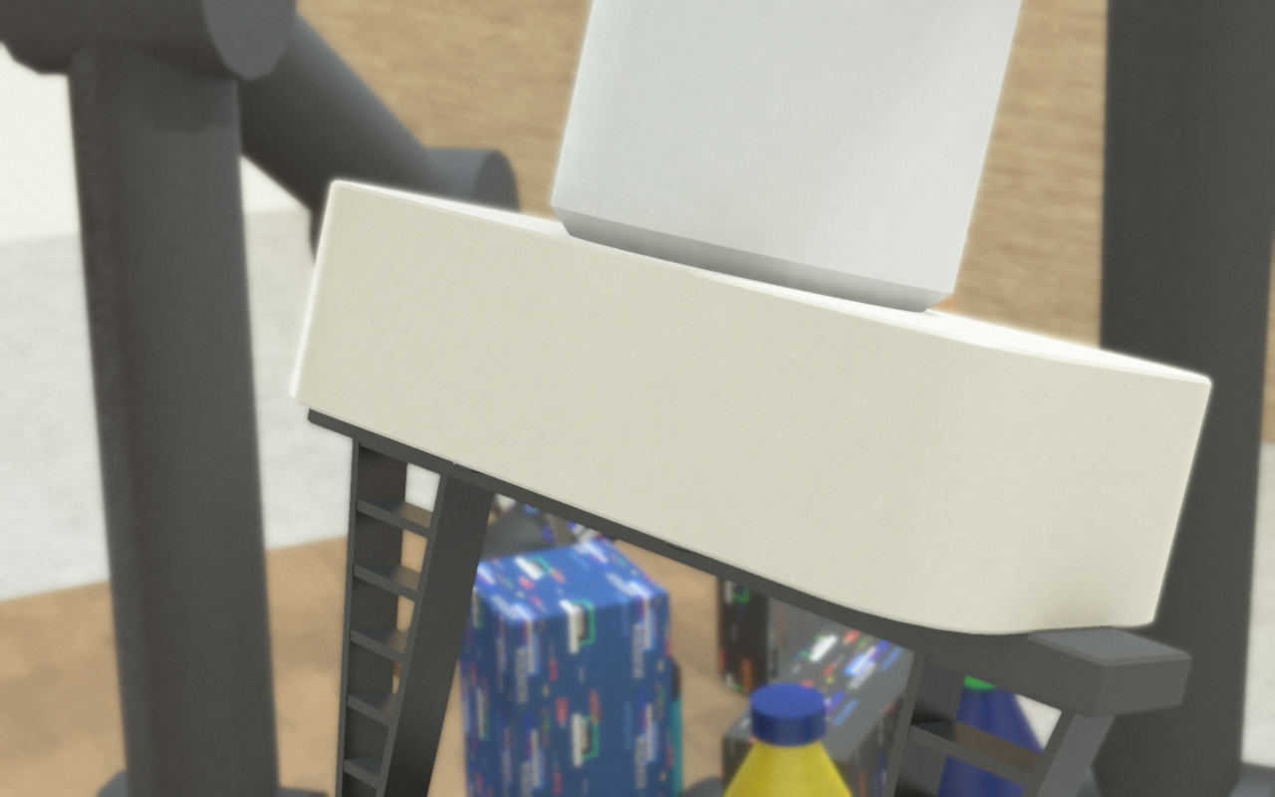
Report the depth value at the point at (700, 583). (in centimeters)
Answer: 138.1
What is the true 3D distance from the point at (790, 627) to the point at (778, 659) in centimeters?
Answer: 2.6
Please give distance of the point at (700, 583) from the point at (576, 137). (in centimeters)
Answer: 116.7
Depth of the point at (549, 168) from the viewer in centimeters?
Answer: 489.9
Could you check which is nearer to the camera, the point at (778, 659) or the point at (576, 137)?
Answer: point at (576, 137)
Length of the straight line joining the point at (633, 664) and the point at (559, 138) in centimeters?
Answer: 406.2
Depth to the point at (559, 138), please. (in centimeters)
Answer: 484.1
